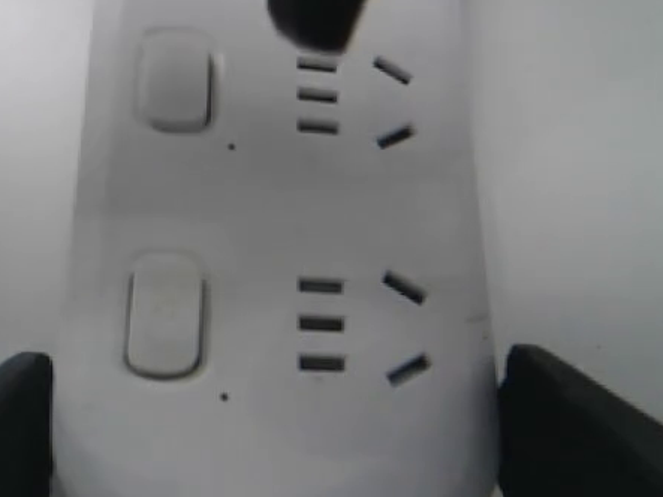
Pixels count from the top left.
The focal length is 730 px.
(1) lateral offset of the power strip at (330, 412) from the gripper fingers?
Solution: 0.8cm right
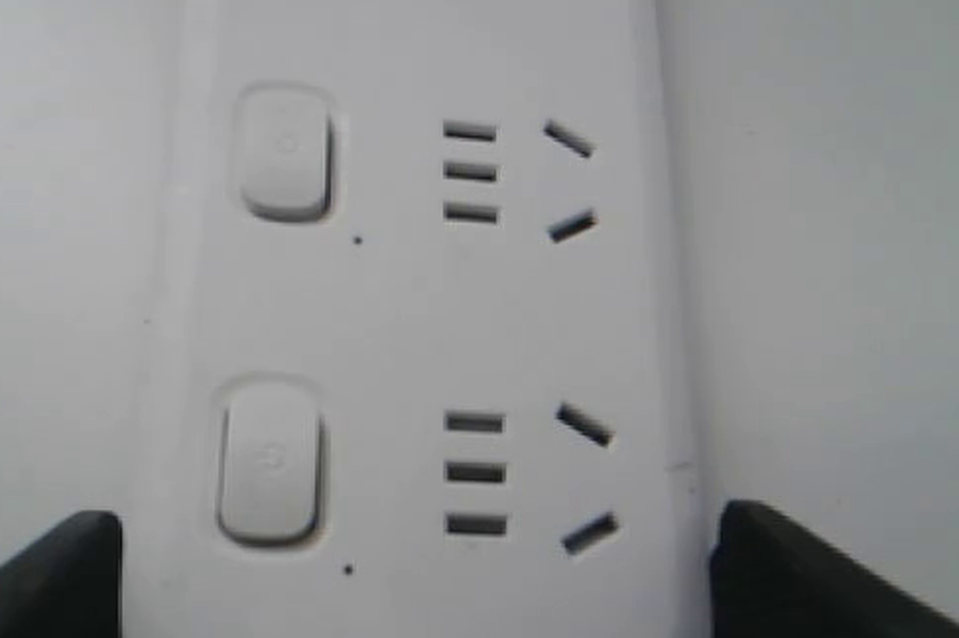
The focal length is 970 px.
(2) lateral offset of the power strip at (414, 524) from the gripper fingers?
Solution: 0.1cm left
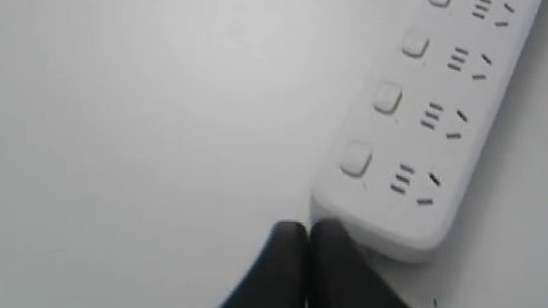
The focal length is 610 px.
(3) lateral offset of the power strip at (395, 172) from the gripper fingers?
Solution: 4.5cm right
